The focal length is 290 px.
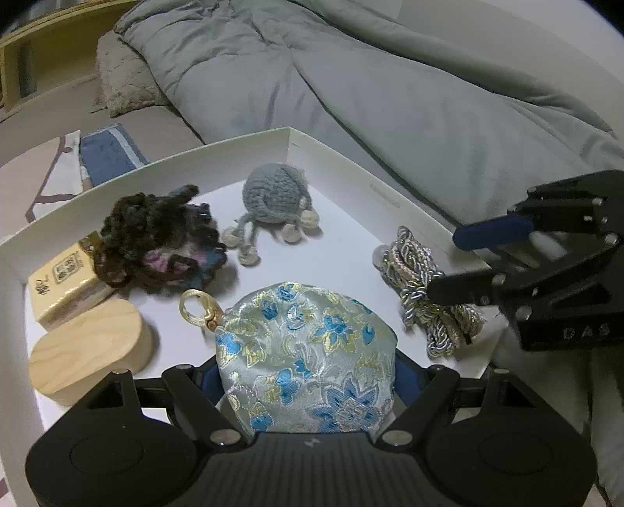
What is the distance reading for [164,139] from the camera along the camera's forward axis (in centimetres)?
37.3

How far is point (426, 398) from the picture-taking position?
0.254ft

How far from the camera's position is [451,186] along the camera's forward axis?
20.5cm

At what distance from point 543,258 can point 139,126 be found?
1.981 feet

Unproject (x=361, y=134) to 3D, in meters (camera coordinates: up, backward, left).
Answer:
(0.143, -0.247, -0.047)

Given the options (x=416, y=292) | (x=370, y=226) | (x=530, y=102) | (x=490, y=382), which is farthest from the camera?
(x=530, y=102)

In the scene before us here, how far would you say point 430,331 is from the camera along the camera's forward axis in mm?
184

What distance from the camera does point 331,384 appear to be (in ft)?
0.36

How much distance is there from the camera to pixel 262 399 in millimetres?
108

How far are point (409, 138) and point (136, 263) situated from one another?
23.7 cm

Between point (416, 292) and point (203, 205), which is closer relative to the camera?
point (416, 292)

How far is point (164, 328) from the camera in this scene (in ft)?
0.56

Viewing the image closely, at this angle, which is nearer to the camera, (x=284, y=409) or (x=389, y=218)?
(x=284, y=409)

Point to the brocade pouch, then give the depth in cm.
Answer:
(307, 351), 11.8 cm

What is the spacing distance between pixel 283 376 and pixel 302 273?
114 millimetres

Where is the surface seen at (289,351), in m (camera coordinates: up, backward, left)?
(-0.027, -0.118, 0.009)

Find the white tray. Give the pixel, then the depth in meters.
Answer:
(410, 212), 0.217 meters

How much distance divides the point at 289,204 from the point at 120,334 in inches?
5.91

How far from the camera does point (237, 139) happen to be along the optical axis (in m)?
0.25
